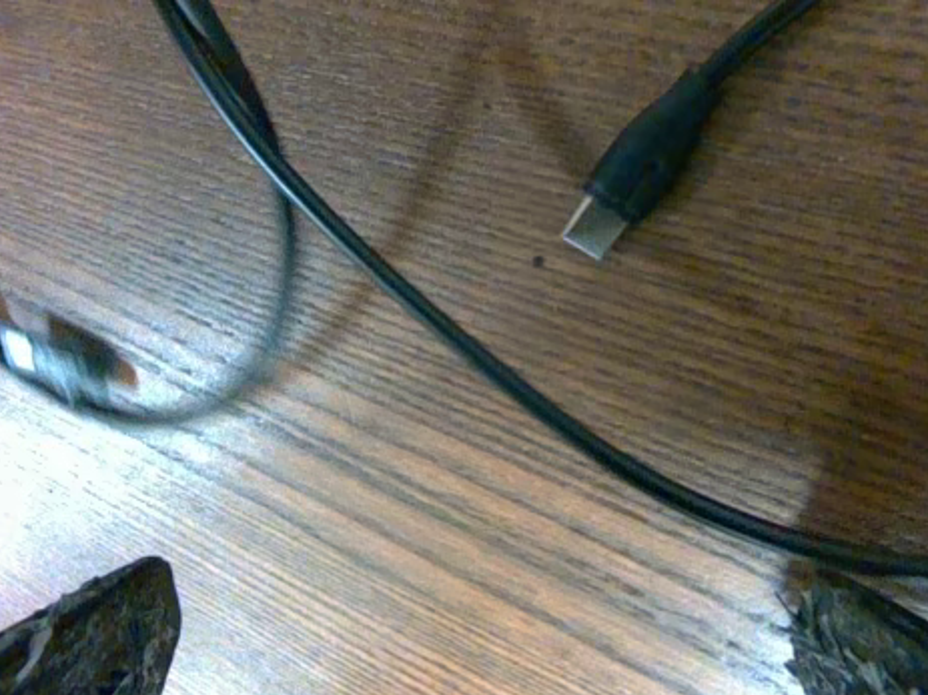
Input: Guess the length of the small plug seen at <648, 153>. Report lengths in mm.
Output: ~29 mm
Input: What's the minimum gripper opening that fits around the small plug seen at <648, 153> in mm?
Output: ~11 mm
